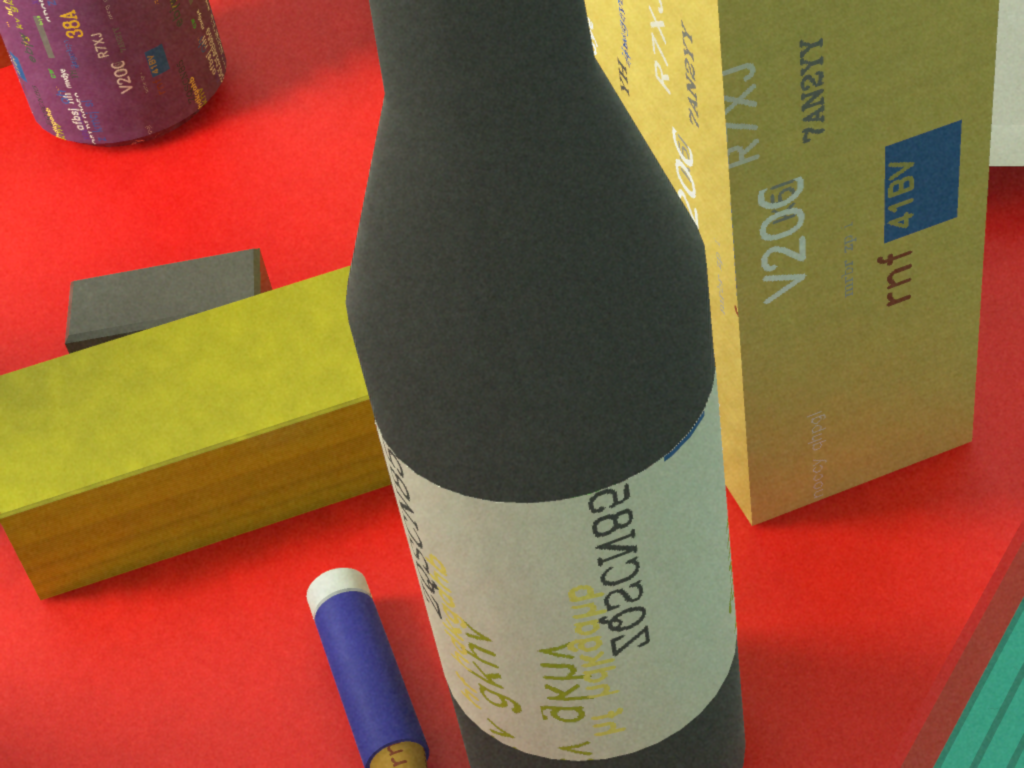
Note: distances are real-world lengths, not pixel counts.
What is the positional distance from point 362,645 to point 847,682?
0.108 m

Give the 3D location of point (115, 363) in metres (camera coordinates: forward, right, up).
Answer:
(0.456, -0.100, 0.005)

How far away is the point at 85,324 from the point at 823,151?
0.723ft

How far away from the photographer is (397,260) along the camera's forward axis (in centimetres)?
27.6

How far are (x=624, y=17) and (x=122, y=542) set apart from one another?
0.176 meters

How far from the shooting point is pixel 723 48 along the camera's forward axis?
1.103 feet

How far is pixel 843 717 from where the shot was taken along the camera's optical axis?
1.286 ft

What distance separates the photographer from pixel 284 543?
0.449 metres

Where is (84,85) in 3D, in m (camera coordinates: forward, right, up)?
(0.555, -0.131, 0.091)

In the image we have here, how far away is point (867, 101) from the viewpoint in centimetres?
35.8

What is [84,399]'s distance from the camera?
44.9 cm

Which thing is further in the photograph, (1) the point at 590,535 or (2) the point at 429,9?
(1) the point at 590,535

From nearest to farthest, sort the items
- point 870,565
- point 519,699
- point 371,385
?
point 371,385 < point 519,699 < point 870,565

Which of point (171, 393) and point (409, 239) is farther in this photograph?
point (171, 393)

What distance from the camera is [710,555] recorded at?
327 millimetres

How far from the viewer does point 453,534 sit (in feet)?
1.007

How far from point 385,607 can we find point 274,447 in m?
0.047

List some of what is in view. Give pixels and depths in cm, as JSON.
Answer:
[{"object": "block", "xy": [185, 435], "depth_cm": 43.5}]
